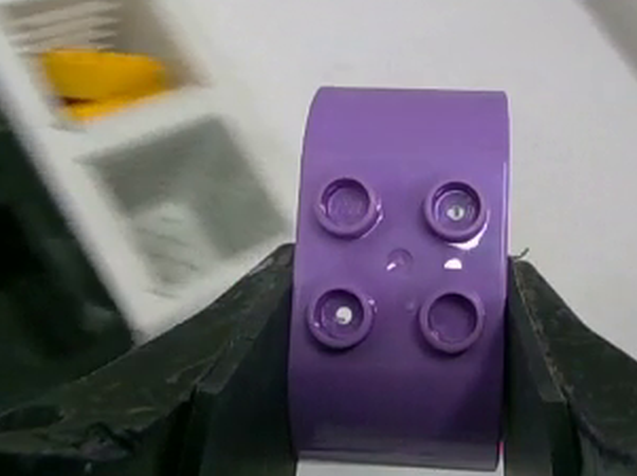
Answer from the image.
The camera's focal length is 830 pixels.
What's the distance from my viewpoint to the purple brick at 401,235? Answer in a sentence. The camera is 4.8 in from the purple brick at 401,235.
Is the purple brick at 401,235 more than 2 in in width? no
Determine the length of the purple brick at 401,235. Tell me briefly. 2.2 in end to end.
